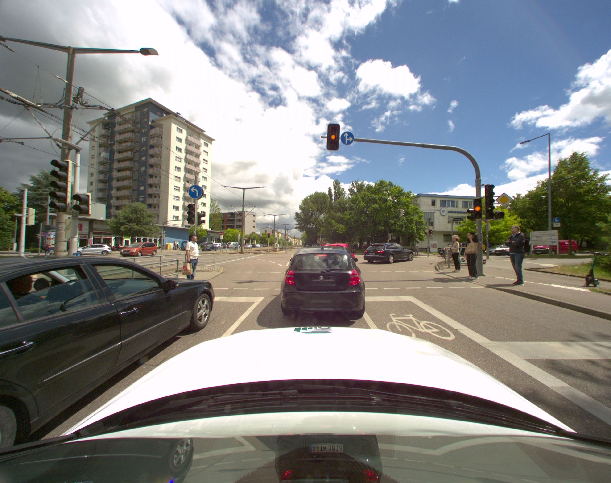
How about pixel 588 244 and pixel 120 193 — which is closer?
pixel 588 244

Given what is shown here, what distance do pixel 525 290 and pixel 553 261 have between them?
13.3 m

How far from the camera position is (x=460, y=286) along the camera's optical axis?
748 cm

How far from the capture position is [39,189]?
177ft

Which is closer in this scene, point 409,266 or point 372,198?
point 409,266

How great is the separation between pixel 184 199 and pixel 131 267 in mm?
74006

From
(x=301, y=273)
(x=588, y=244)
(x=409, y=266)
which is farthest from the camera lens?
(x=588, y=244)

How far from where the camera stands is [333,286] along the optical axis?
4186 millimetres

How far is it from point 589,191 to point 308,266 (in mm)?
25555

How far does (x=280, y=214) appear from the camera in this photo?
6357 cm

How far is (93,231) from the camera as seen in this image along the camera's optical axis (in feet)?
147

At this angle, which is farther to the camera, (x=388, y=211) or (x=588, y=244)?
(x=588, y=244)

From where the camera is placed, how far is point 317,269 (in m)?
4.17

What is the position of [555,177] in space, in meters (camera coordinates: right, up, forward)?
(20.38, 5.15, 18.97)

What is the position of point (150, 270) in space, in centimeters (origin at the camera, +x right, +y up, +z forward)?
(-209, -40, 301)

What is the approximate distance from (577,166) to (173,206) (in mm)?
74830

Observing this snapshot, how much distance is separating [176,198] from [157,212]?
6143mm

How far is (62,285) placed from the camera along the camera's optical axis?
2259mm

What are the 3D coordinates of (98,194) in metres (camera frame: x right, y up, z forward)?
(-63.85, 13.56, 69.07)

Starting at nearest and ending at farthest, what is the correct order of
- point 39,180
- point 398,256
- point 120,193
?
point 398,256
point 39,180
point 120,193

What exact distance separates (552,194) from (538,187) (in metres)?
1.14

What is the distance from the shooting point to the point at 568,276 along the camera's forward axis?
447 inches

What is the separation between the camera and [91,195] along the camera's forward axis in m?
6.38
